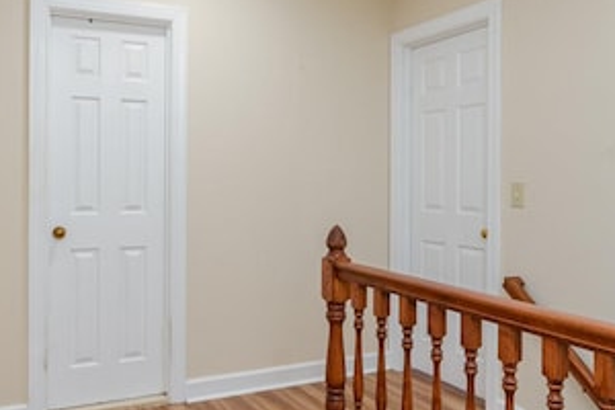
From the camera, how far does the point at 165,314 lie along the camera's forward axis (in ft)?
11.2

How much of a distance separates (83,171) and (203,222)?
0.68 metres

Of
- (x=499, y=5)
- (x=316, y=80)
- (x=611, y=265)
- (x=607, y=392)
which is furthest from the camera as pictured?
(x=316, y=80)

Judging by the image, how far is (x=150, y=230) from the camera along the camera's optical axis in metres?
3.36

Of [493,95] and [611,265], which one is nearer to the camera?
[611,265]

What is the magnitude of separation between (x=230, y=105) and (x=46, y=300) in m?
1.40

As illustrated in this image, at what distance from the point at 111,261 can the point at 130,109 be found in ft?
2.64

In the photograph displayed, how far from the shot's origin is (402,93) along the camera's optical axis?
391 centimetres

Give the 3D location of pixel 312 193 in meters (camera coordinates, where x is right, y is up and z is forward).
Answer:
(0.03, 0.07, 3.75)

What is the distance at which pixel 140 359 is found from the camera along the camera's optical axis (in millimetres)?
3359

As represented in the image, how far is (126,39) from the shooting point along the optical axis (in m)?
3.29

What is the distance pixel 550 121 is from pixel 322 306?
169 cm

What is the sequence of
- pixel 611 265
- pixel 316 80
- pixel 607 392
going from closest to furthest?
pixel 607 392, pixel 611 265, pixel 316 80

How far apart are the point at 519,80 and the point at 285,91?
1.31 m

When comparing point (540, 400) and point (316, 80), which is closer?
point (540, 400)

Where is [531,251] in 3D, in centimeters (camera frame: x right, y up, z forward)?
(108, -22, 301)

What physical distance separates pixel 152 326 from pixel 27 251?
77 cm

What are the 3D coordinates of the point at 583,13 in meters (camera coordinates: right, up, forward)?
(1.22, 0.85, 2.75)

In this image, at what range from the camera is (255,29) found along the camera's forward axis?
3.55 meters

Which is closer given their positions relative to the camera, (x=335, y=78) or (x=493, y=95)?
(x=493, y=95)

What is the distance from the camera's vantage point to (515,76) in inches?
122

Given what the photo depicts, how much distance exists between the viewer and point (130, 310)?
3.33 metres

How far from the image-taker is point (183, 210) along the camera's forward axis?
11.0 ft
